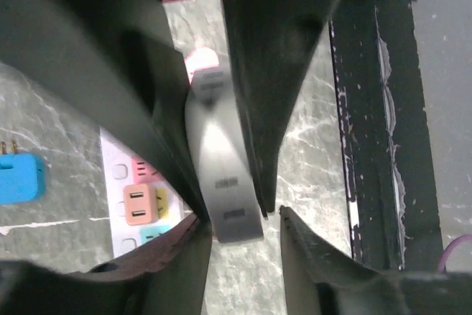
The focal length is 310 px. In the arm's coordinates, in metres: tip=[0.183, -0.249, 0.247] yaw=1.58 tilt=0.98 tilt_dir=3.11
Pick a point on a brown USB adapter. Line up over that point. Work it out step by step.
Brown USB adapter: at (140, 193)
Spot straight below the gripper: (246, 210)
Offset right in the picture ≈ -0.102 m
Offset up in the picture ≈ 0.012 m
Picture right, in the arm's axes = (cos(yaw), sin(yaw)) = (cos(1.58), sin(1.58)) = (-0.009, 1.000)
Picture up, in the arm's axes = (-sin(yaw), cos(yaw)) = (-1.000, -0.009)
Move = offset right * picture right + offset up * picture up = -0.102 * (-0.009, 1.000) + 0.012 * (-1.000, -0.009) = (-0.011, -0.102) m
New position = tip + move = (0.183, -0.249) + (-0.011, -0.102) = (0.172, -0.351) m
Distance to move = sqrt((-0.011)^2 + (-0.102)^2) = 0.103 m
Lined up before the move (within 0.02 m)? 0.103 >= 0.02, so no
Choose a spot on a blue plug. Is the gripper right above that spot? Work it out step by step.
Blue plug: at (9, 172)
Spot straight below the gripper: (246, 210)
Offset right in the picture ≈ -0.270 m
Offset up in the picture ≈ 0.037 m
Picture right, in the arm's axes = (cos(yaw), sin(yaw)) = (cos(1.58), sin(1.58)) = (-0.009, 1.000)
Picture up, in the arm's axes = (-sin(yaw), cos(yaw)) = (-1.000, -0.009)
Move = offset right * picture right + offset up * picture up = -0.270 * (-0.009, 1.000) + 0.037 * (-1.000, -0.009) = (-0.035, -0.270) m
New position = tip + move = (0.183, -0.249) + (-0.035, -0.270) = (0.148, -0.519) m
Distance to move = sqrt((-0.035)^2 + (-0.270)^2) = 0.272 m
Lined up (within 0.02 m)? 0.272 >= 0.02, so no
